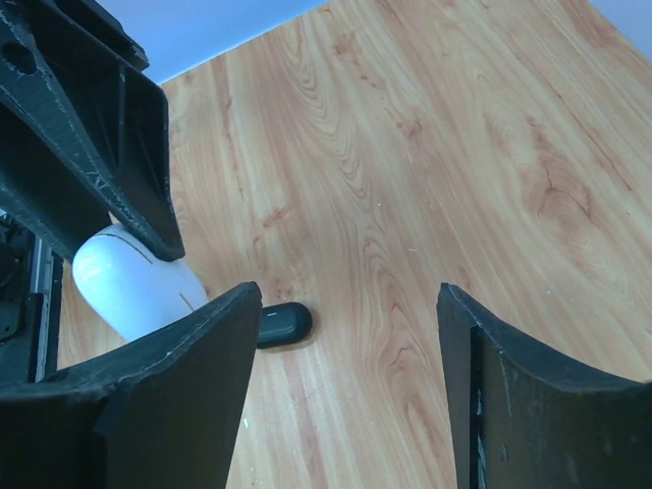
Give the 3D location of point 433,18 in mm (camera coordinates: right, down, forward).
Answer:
(137, -287, 542)

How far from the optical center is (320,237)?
18.02 inches

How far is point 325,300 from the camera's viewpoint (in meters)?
0.425

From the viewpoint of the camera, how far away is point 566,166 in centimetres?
39.5

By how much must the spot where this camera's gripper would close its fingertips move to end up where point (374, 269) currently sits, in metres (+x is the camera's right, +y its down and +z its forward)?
(0.041, 0.007, 0.271)

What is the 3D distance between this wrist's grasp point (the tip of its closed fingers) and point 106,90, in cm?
12.3

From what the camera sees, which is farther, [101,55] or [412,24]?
[412,24]

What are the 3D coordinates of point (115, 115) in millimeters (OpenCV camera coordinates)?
(-80, -50, 174)

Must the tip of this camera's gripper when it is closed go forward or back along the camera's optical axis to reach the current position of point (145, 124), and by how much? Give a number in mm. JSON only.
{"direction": "forward", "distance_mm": 42}

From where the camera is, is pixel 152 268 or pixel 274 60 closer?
pixel 152 268

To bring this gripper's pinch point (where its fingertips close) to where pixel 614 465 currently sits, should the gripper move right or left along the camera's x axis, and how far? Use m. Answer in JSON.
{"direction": "right", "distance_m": 0.026}

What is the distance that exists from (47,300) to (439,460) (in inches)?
19.56

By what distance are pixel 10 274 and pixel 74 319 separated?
13.2 centimetres

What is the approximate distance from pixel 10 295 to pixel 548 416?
664 millimetres

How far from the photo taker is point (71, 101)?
154 millimetres

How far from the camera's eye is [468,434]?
0.325 feet

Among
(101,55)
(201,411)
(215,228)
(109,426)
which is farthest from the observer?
(215,228)

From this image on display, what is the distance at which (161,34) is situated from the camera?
0.691 metres

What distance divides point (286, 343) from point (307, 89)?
1.089 ft

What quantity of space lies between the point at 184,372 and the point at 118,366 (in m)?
0.013

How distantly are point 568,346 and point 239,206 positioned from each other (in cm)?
36.7

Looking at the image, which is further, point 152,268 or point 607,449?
point 152,268

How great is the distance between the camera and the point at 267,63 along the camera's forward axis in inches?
24.18

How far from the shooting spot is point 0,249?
1.895 feet

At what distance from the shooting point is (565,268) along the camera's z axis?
1.171ft

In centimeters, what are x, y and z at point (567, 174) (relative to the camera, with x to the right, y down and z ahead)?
(22.7, -6.5, 39.1)

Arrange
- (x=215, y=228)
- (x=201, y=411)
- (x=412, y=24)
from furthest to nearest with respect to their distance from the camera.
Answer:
(x=412, y=24) → (x=215, y=228) → (x=201, y=411)
